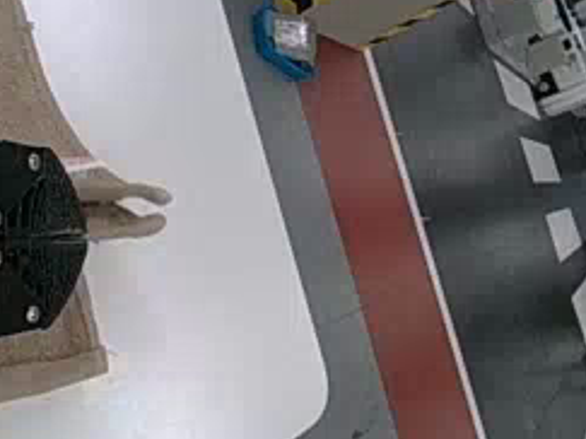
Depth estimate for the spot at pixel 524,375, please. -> 387.3 centimeters
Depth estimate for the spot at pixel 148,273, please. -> 35.4 centimeters
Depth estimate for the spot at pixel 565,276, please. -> 592.6 centimeters
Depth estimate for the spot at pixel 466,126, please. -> 451.1 centimeters
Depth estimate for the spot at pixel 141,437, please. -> 31.4 centimeters
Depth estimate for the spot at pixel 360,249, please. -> 250.5 centimeters
